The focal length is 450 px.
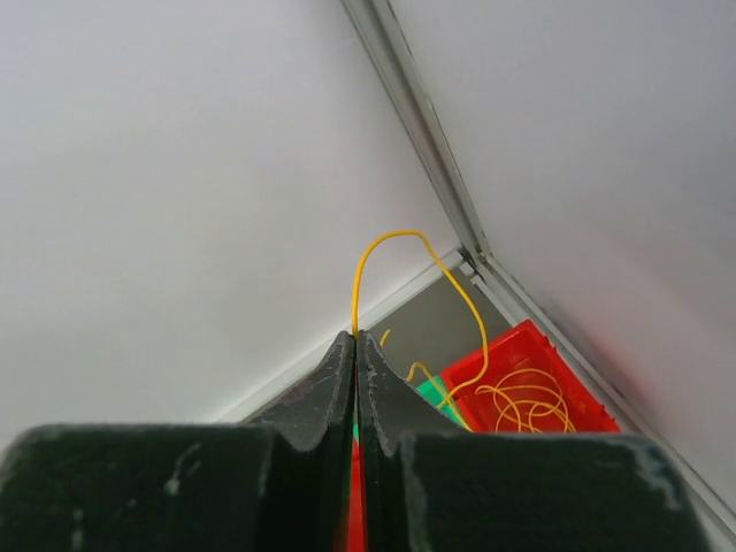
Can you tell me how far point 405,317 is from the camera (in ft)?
2.196

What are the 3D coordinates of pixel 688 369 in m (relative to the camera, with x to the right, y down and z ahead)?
(0.246, 0.069, 0.343)

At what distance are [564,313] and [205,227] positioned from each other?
0.431m

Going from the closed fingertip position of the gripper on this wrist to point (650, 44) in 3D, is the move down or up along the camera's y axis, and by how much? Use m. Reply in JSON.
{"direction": "up", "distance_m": 0.121}

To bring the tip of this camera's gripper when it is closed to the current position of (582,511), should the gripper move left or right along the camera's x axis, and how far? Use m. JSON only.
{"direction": "right", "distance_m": 0.018}

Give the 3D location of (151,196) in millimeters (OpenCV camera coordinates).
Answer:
(-215, -83, 444)

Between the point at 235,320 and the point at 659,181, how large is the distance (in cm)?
51.1

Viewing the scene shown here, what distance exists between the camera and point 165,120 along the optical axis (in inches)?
15.84

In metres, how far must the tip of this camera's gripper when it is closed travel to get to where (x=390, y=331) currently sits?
0.524

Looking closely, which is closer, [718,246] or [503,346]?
[718,246]

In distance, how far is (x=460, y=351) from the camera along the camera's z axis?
1.991 feet

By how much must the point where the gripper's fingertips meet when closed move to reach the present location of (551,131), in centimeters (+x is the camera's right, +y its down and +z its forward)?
(12.6, -11.9, 15.1)

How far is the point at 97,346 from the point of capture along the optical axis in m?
0.539

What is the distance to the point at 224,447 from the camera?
3.2 cm

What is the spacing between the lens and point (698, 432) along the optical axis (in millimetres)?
399

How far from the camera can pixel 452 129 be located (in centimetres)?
46.6

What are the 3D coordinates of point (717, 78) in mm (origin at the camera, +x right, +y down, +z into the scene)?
(138, -79, 176)

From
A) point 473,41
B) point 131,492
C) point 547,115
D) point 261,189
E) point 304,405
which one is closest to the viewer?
point 131,492

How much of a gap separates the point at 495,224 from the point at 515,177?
0.171 metres

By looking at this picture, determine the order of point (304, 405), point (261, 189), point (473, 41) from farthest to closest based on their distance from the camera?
point (261, 189) → point (473, 41) → point (304, 405)

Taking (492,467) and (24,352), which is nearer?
(492,467)

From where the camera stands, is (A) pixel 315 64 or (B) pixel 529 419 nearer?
(A) pixel 315 64

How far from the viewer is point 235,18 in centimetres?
37.2

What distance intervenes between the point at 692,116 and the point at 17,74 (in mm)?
438

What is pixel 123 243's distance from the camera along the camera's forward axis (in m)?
0.465

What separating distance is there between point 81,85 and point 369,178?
0.300m

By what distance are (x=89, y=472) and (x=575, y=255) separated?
1.362 feet
